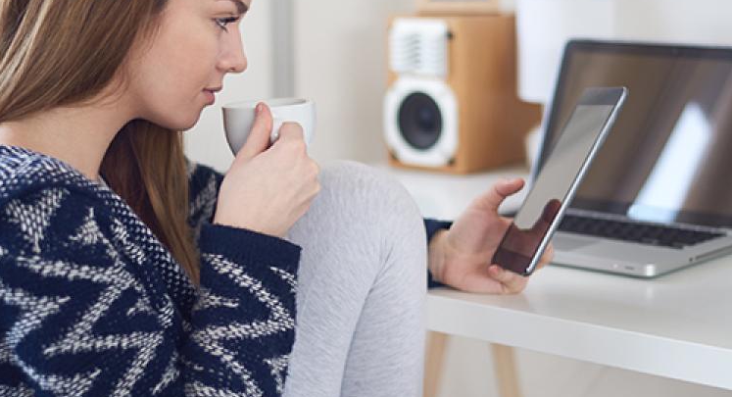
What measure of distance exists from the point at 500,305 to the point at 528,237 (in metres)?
0.07

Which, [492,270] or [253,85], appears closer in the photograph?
[492,270]

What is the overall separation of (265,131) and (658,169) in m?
0.63

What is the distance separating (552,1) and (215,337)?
1011 millimetres

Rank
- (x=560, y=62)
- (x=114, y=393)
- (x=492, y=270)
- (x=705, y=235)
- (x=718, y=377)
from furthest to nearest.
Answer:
(x=560, y=62) → (x=705, y=235) → (x=492, y=270) → (x=718, y=377) → (x=114, y=393)

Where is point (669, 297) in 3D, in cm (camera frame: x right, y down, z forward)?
(29, 9, 105)

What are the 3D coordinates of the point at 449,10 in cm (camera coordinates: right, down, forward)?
(14, -32, 184)

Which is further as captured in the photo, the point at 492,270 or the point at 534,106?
the point at 534,106

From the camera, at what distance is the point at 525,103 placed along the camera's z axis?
186cm

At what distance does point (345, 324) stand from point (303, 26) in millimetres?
1251

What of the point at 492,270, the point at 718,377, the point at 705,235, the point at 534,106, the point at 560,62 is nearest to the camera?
the point at 718,377

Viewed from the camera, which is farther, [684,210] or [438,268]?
[684,210]

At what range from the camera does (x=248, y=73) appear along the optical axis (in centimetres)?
193

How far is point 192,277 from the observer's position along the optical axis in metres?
1.01

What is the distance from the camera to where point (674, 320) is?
3.19 ft

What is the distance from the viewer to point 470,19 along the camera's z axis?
1729 millimetres

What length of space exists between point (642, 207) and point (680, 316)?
0.38m

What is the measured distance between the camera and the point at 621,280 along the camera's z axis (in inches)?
43.8

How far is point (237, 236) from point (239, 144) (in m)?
0.14

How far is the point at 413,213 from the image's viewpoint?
97 centimetres

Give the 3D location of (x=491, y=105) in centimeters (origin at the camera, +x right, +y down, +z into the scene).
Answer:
(20, -15, 177)

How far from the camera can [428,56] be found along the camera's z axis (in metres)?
1.73

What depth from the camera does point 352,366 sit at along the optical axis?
3.15 feet
